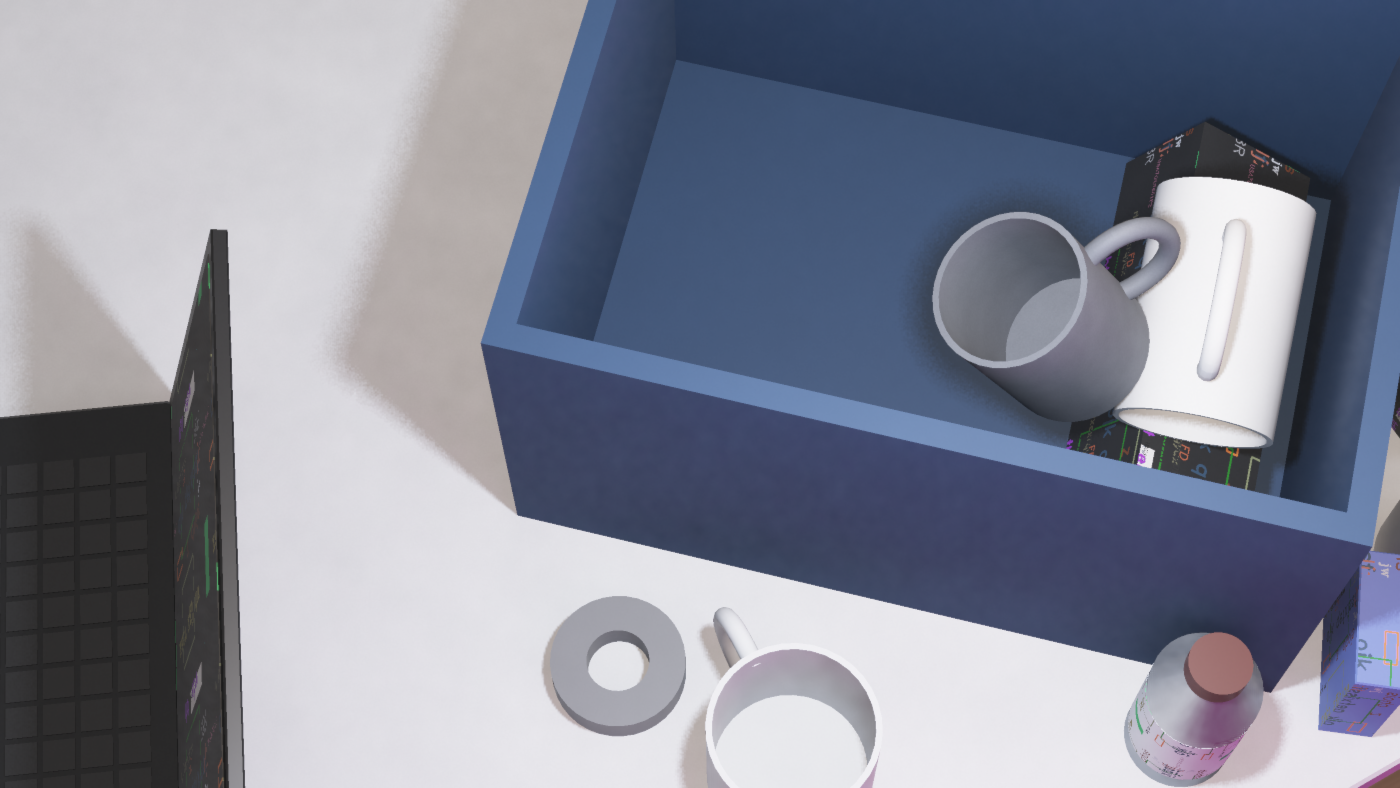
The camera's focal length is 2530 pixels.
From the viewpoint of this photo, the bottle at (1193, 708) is 1.2 m away.
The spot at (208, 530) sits 1.2 m from the camera.
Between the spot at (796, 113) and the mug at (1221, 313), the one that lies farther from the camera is the spot at (796, 113).
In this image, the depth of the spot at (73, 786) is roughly 1.3 m.
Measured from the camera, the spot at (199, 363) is 1.2 m away.
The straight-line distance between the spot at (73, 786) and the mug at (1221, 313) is 0.6 m.
